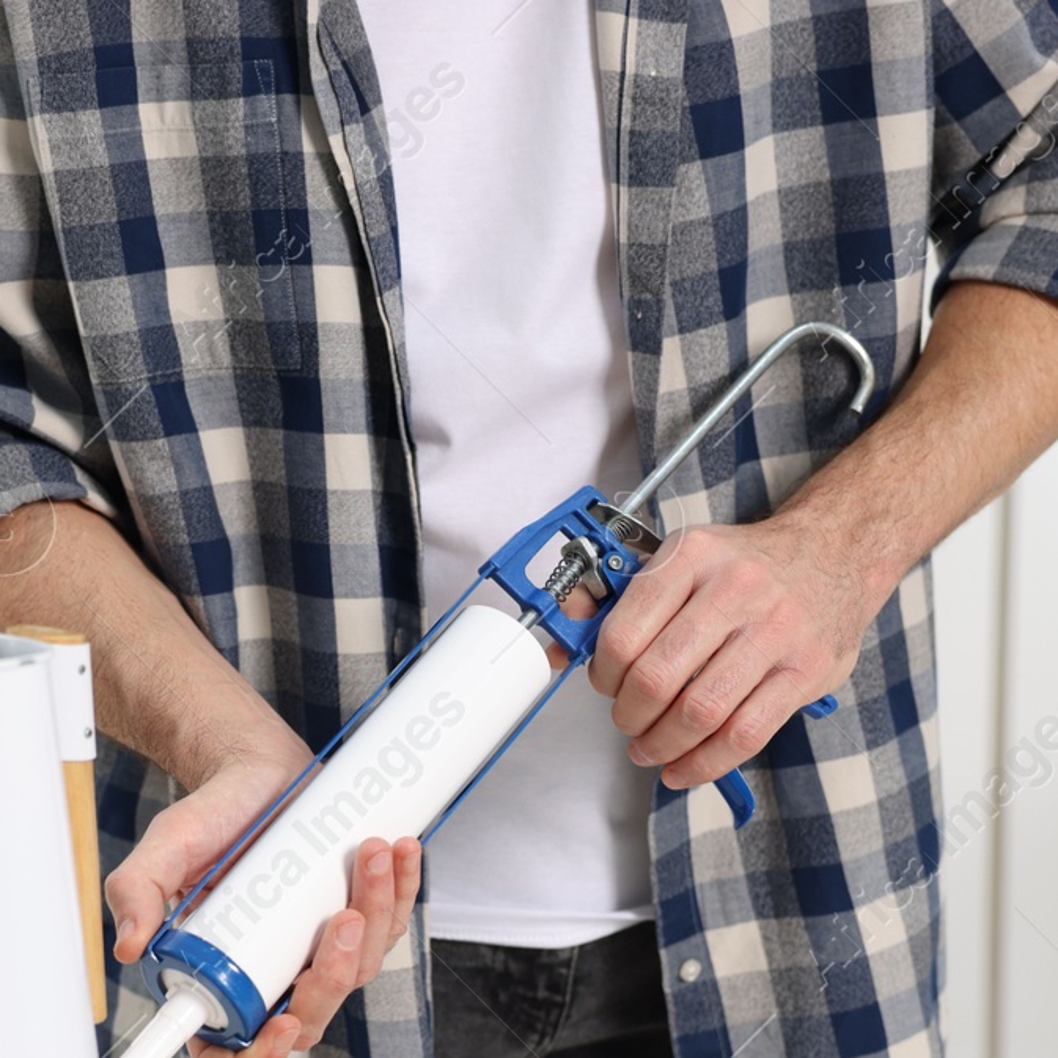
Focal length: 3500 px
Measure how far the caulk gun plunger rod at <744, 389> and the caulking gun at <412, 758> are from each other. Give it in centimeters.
27.8
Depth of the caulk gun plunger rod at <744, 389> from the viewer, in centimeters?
147.5
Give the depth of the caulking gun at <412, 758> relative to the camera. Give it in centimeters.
130.0
